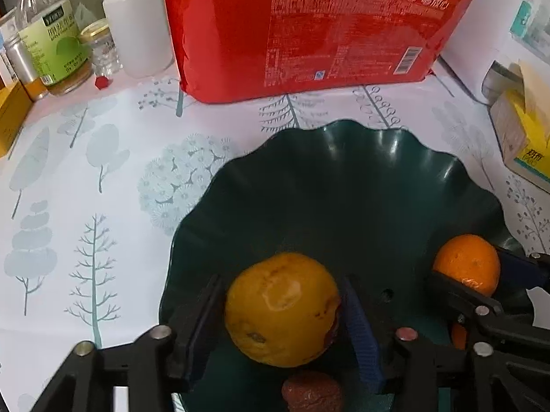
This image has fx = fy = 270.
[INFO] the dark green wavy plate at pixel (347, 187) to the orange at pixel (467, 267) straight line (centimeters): 9
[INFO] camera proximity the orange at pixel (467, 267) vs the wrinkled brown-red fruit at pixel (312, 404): wrinkled brown-red fruit
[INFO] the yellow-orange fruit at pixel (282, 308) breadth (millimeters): 41
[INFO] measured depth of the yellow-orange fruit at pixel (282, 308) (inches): 3
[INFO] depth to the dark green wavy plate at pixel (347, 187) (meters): 0.18
